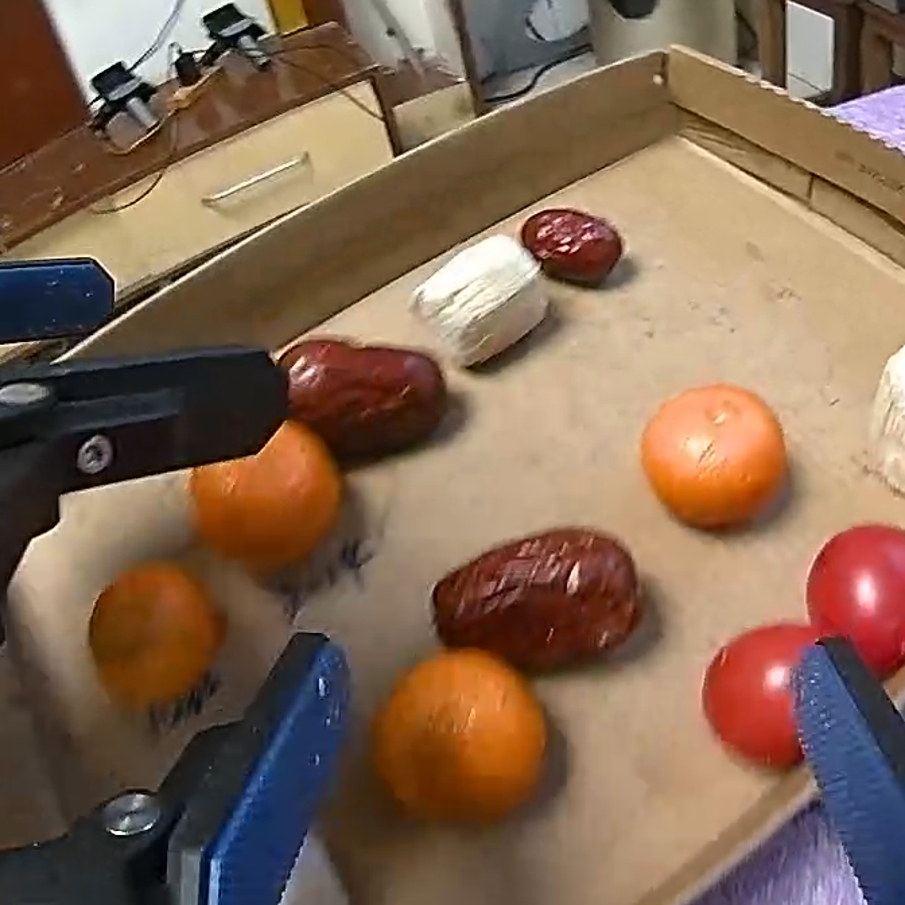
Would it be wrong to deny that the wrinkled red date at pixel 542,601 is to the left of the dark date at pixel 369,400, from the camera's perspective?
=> No
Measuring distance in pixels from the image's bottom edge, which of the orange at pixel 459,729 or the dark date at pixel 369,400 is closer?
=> The orange
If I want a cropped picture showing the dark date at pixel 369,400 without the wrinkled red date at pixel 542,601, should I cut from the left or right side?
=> Right
